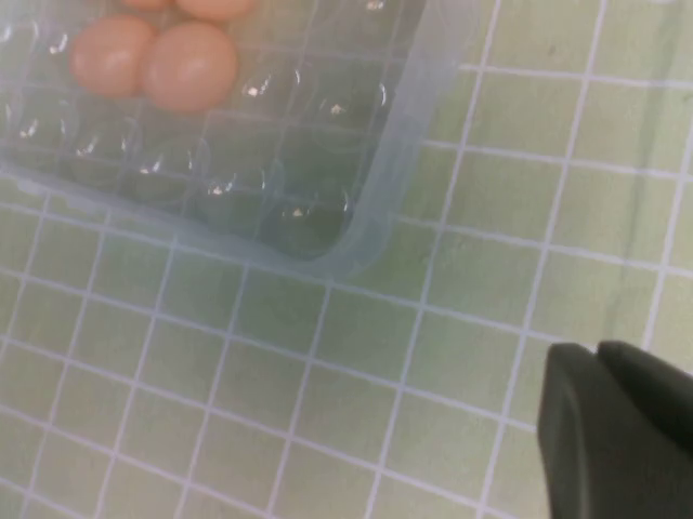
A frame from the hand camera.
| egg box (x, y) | (374,216) |
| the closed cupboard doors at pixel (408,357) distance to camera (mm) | Can't see any closed cupboard doors |
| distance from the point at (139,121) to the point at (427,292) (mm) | 200 |
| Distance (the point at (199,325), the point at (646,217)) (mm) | 223 |
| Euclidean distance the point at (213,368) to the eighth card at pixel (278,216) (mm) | Not found |
